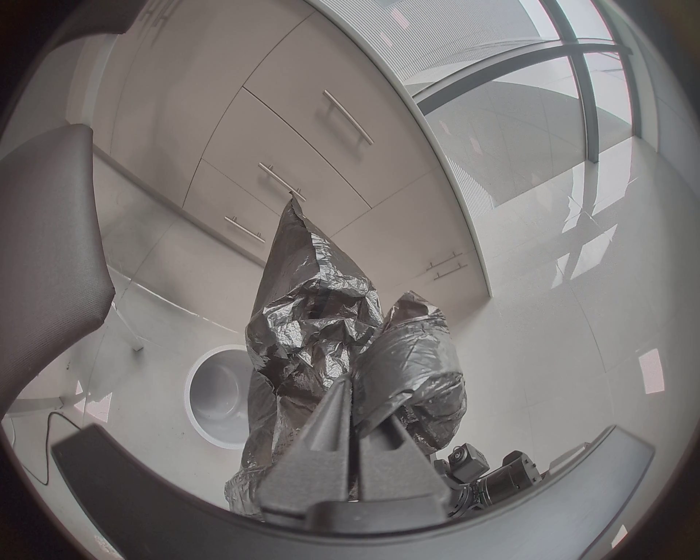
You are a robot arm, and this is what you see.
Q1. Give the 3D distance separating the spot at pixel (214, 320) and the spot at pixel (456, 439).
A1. Around 1.150 m.

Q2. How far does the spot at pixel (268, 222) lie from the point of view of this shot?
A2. Around 0.552 m.

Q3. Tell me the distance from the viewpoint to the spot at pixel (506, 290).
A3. Around 0.810 m.

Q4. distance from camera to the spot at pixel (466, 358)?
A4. Around 0.805 m.

